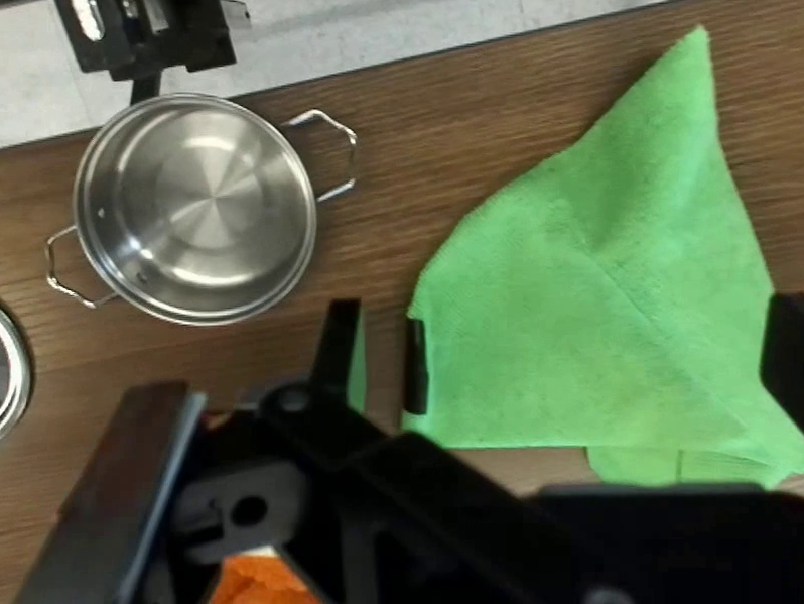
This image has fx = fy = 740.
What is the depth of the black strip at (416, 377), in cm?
35.8
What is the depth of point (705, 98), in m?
0.303
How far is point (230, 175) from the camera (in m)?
0.339
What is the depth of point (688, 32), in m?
0.329
